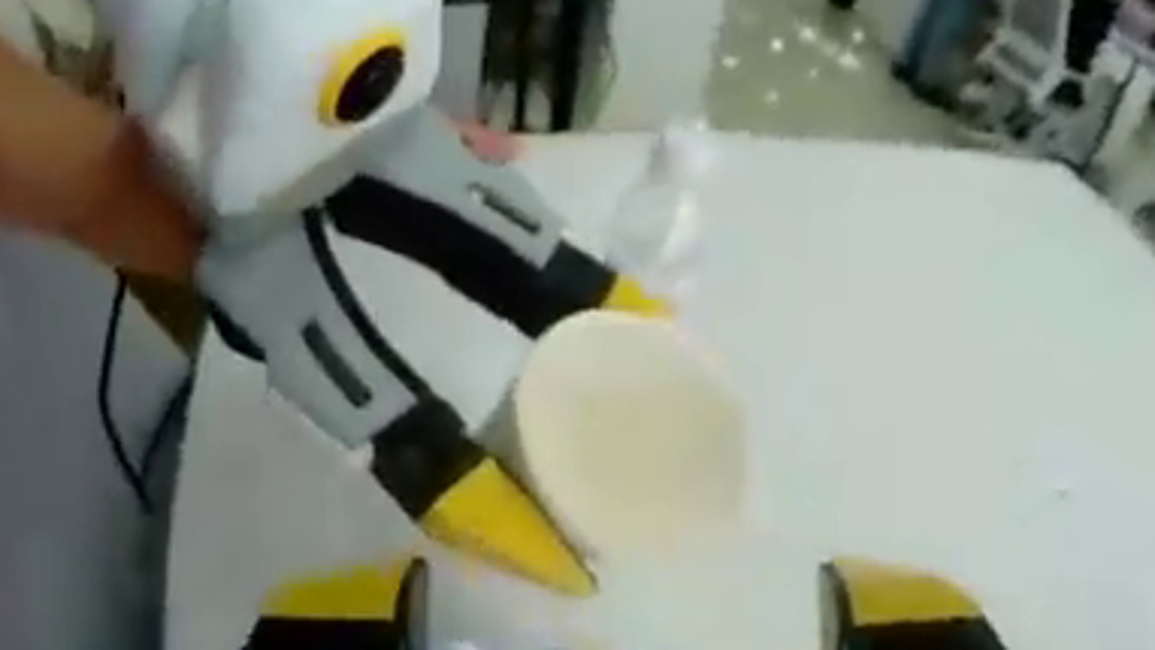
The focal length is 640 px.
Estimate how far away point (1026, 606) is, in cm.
31.0
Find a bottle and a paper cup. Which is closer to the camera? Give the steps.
Bottle: pixel (654, 225), depth ≈ 32.2 cm
Paper cup: pixel (621, 421), depth ≈ 16.5 cm
Comparison: 16.5 < 32.2
Answer: paper cup
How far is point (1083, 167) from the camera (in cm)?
277.2
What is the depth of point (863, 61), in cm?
369.6
